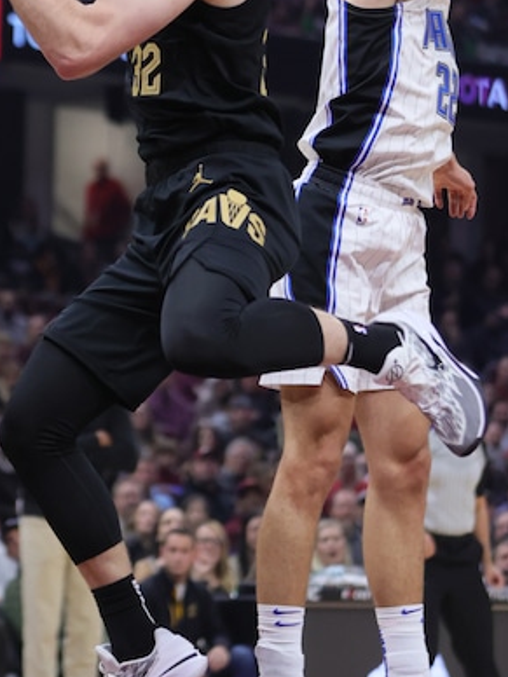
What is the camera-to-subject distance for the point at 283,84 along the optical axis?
62.3 ft

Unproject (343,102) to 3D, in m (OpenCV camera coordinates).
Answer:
(0.28, -0.74, 6.13)

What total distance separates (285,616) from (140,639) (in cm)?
60

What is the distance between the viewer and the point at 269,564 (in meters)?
5.91

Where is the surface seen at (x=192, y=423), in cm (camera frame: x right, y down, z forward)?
(-53, 73, 1688)

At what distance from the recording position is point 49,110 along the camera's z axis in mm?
22030

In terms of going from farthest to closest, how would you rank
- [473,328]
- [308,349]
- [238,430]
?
[473,328] > [238,430] > [308,349]

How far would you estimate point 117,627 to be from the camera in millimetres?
5407

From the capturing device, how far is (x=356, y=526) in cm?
1250

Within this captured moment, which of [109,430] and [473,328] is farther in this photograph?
[473,328]

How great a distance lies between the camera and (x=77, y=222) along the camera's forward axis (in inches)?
875

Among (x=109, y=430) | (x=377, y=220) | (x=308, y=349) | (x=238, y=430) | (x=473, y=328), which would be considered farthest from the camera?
(x=473, y=328)

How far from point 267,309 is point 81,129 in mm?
17460

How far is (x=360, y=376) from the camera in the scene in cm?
594

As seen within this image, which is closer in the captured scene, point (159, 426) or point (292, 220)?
point (292, 220)

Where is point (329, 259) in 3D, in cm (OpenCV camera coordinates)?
(23, -25, 607)

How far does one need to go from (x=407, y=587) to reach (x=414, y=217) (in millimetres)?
1154

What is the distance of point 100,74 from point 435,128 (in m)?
13.4

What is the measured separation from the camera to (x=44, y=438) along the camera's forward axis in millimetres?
5211

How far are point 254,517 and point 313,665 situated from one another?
90.3 inches

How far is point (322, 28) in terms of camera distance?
1984 centimetres

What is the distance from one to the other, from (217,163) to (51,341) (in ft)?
2.15

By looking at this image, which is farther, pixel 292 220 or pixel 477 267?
pixel 477 267
